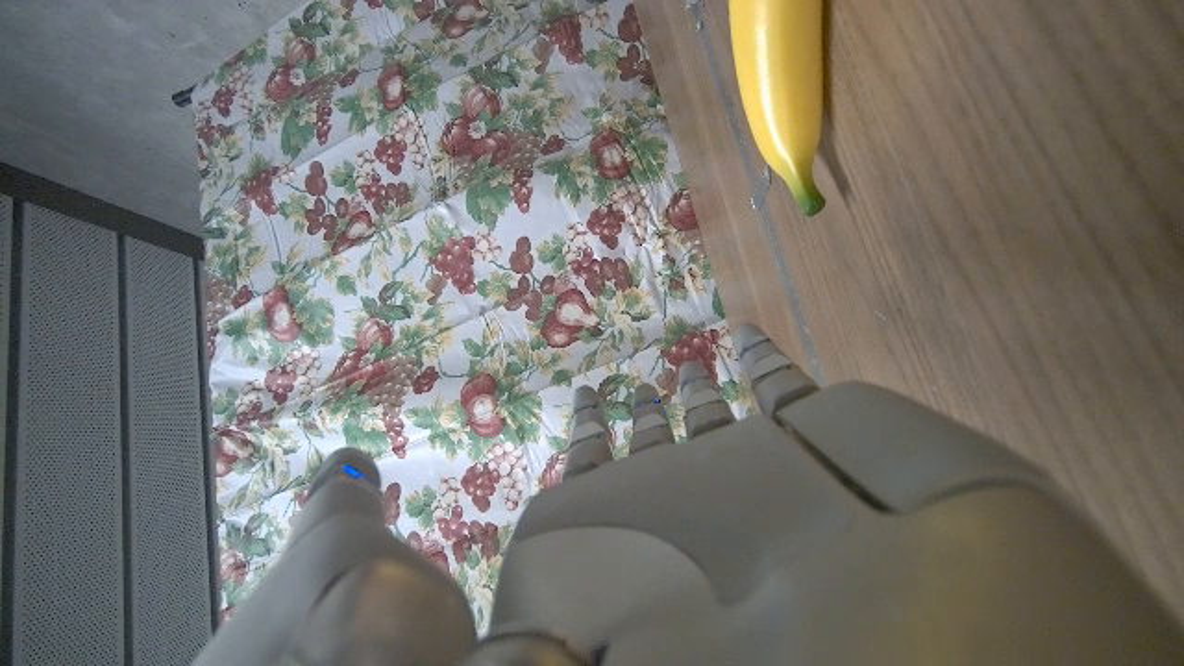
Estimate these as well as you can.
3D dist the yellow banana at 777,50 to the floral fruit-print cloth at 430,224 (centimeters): 61.7
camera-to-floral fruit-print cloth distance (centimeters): 69.2
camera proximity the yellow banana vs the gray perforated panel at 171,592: yellow banana
